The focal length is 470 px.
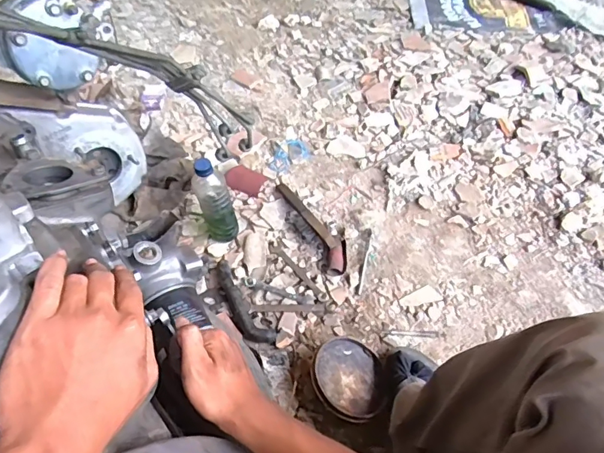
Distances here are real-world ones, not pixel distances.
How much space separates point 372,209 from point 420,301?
24.6 cm

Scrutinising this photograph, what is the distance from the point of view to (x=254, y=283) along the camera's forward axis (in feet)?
3.000

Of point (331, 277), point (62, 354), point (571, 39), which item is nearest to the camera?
point (62, 354)

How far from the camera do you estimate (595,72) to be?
3.962 feet

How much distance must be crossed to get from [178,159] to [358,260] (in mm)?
477

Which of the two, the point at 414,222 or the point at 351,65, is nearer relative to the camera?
the point at 414,222

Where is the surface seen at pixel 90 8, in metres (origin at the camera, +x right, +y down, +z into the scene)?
(-0.258, -0.266, 0.576)

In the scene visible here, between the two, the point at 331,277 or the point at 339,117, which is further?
the point at 339,117

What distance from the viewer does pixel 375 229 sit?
39.27 inches

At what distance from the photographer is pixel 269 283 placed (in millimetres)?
921

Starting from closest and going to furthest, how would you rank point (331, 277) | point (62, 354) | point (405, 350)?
point (62, 354) → point (405, 350) → point (331, 277)

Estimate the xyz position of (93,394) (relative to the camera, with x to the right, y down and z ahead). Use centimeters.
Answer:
(-12.9, 10.4, 29.0)

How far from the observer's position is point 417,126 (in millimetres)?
1177

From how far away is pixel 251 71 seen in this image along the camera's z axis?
134.4cm

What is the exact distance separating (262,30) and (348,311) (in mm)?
979

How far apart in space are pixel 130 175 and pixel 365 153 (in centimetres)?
58.3

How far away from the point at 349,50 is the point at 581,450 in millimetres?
1261

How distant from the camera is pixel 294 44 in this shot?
1.420 metres

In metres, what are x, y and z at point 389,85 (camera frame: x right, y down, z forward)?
(0.234, -0.374, 1.255)

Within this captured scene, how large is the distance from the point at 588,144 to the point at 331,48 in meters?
0.733

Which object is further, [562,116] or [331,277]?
[562,116]

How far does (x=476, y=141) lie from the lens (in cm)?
112.7

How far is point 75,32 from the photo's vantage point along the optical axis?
360mm
